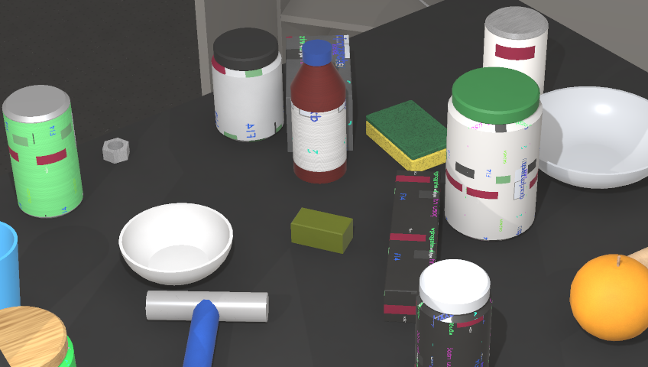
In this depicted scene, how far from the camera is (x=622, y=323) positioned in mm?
1337

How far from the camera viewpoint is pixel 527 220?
1498 millimetres

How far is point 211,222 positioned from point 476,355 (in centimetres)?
32.8

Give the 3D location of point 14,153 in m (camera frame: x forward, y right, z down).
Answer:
(1.506, -0.304, -0.030)

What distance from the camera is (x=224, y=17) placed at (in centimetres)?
224.1

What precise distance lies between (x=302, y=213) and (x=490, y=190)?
185 mm

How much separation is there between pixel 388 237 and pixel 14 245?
1.226ft

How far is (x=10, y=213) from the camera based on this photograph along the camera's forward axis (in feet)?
5.094

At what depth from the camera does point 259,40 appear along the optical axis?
161.6cm

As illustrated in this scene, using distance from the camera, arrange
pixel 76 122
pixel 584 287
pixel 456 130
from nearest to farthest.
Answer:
pixel 584 287
pixel 456 130
pixel 76 122

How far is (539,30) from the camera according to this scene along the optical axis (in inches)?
62.58

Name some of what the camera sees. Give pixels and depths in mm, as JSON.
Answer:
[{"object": "hammer", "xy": [205, 316], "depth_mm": 1378}, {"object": "nut", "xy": [116, 151], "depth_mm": 1616}]

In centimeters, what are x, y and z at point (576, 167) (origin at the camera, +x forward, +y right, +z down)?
(159.1, 26.2, -1.6)

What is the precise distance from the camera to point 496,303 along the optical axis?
142.4 centimetres

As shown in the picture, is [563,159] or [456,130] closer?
[456,130]

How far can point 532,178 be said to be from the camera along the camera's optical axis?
4.833 feet

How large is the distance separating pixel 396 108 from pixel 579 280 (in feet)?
1.208

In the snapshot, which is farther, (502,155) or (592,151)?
(592,151)
